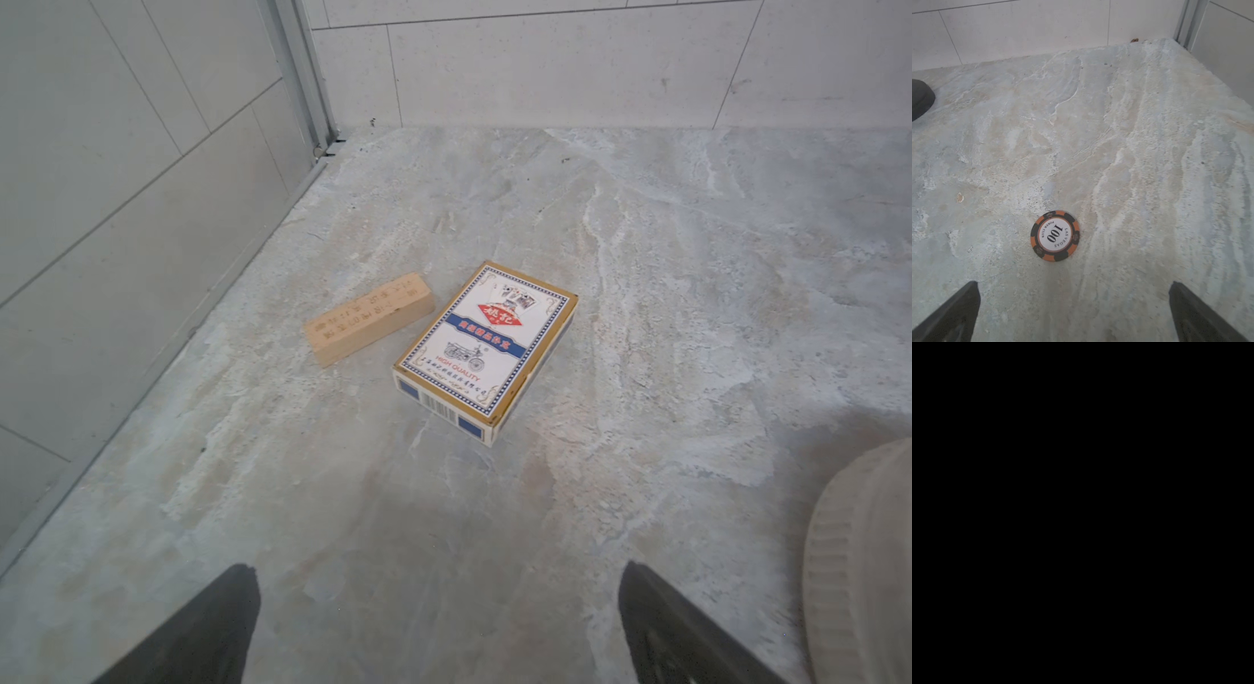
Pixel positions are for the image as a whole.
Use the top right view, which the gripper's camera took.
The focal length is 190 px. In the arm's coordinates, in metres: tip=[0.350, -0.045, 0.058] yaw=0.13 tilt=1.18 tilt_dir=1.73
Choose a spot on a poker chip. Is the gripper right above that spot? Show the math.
Poker chip: pixel (1055, 236)
Spot straight below the gripper: (1078, 308)
Gap right in the image ≈ -0.019 m
Gap up in the image ≈ 0.048 m
Image right, in the arm's axes = (cos(yaw), sin(yaw)) = (cos(0.13), sin(0.13)) = (0.992, 0.130)
Image up, in the arm's axes = (-sin(yaw), cos(yaw)) = (-0.130, 0.992)
Move = gap right × image right + gap up × image up = -0.019 × (0.992, 0.130) + 0.048 × (-0.130, 0.992) = (-0.025, 0.045) m
Target = tip + move = (0.350, -0.045) + (-0.025, 0.045) = (0.325, 0.000) m
Length of the move = √((-0.025)² + 0.045²) = 0.051 m
Lined up (within 0.02 m)? 0.051 ≥ 0.02, so no
